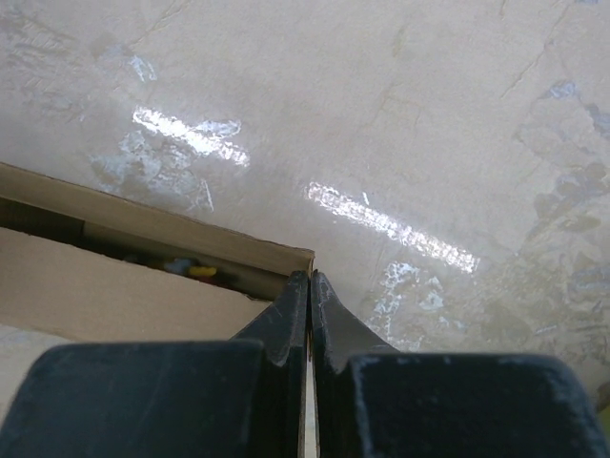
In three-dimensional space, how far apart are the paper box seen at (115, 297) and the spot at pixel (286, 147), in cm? 15.2 centimeters
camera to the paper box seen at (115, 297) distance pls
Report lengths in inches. 7.2 inches
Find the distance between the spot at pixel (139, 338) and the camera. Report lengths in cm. 18.3 centimeters
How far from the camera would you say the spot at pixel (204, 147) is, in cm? 27.5 centimeters
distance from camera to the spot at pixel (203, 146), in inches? 10.8 inches
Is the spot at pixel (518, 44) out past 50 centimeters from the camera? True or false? False
